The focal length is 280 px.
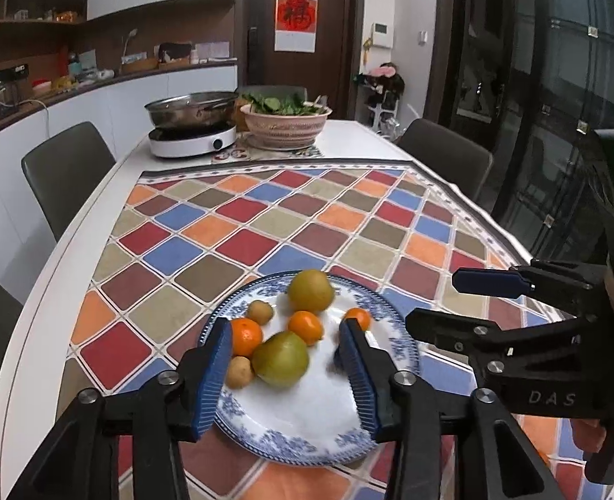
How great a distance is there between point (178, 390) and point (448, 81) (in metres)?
2.114

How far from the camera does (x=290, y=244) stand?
1.316 feet

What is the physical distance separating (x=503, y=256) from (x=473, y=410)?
48.3 centimetres

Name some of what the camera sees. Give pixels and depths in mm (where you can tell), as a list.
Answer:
- brown door (296, 28): 1739 mm
- cluttered wooden counter (60, 95)

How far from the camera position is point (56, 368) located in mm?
195

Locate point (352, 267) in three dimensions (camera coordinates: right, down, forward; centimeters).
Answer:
(6.1, 2.3, 37.3)

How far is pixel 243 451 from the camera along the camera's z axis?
18.2 centimetres

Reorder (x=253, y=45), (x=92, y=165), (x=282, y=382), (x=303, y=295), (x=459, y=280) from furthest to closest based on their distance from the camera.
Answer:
(x=253, y=45)
(x=92, y=165)
(x=303, y=295)
(x=282, y=382)
(x=459, y=280)

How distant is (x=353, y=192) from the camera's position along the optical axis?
0.550m

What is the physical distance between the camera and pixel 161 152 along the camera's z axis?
0.617 m

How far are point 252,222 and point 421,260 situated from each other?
10.43 inches

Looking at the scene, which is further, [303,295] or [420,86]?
[420,86]

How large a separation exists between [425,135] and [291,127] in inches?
17.97

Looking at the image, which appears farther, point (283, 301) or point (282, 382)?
point (283, 301)

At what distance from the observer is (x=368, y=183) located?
1.943 feet

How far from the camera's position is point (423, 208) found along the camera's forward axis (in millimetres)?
532

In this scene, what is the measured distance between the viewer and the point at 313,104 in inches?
30.63

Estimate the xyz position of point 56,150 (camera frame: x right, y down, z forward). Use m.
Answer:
(-0.681, -0.282, 0.509)
